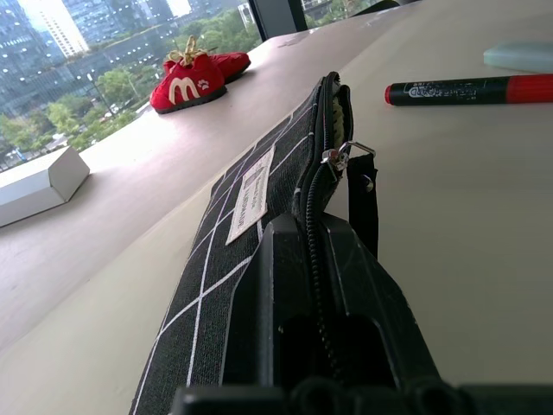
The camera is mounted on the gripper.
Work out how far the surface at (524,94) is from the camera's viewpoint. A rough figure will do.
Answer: Roughly 8 in from the viewpoint.
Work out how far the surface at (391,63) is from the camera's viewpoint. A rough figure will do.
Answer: Roughly 15 in from the viewpoint.
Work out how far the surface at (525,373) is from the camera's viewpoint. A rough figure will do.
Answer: Roughly 4 in from the viewpoint.
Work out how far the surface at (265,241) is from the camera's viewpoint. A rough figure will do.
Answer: Roughly 3 in from the viewpoint.
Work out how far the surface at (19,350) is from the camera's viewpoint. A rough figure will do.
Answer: Roughly 8 in from the viewpoint.
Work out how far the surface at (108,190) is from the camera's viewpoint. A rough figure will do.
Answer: Roughly 15 in from the viewpoint.
